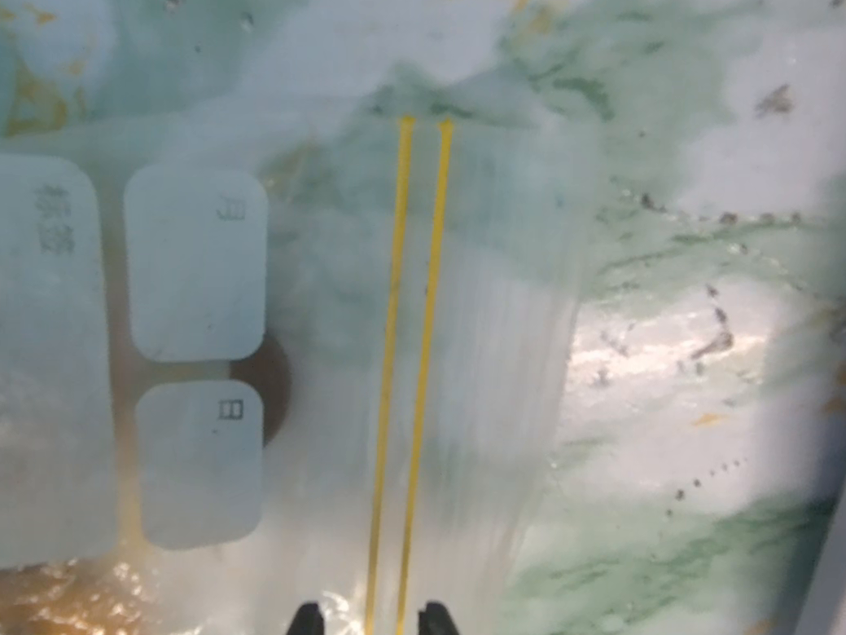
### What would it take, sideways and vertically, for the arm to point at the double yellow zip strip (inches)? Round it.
0 inches right and 3 inches up should do it.

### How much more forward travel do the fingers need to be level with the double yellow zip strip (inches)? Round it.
Something like 1 inch.

